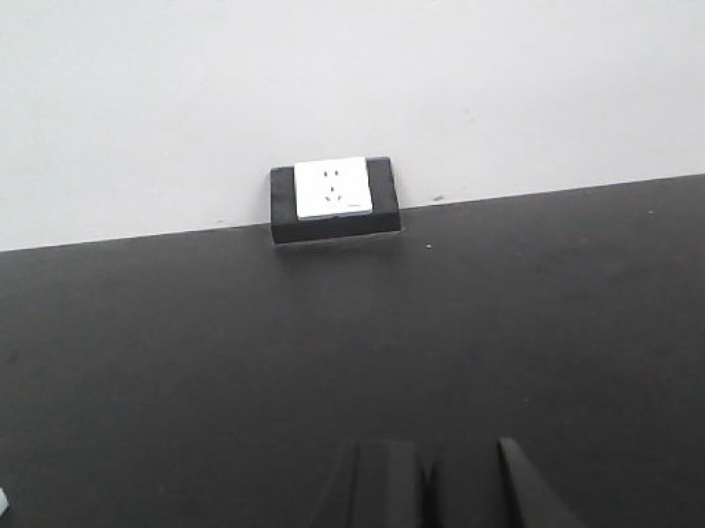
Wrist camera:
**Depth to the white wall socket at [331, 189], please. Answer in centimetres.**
I'd estimate 76.7cm.

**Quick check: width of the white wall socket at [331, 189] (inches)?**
roughly 3.2in

